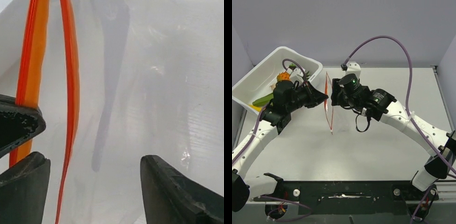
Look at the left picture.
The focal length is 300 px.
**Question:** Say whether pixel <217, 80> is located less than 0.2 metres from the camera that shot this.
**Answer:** no

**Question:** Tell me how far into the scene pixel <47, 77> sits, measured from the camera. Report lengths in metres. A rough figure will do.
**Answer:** 0.47 metres

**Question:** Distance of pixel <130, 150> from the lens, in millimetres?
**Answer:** 423 millimetres

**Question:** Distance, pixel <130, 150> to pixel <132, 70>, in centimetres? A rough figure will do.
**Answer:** 12 centimetres

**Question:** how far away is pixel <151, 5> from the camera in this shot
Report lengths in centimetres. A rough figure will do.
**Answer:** 45 centimetres

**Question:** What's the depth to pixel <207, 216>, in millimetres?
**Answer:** 71 millimetres

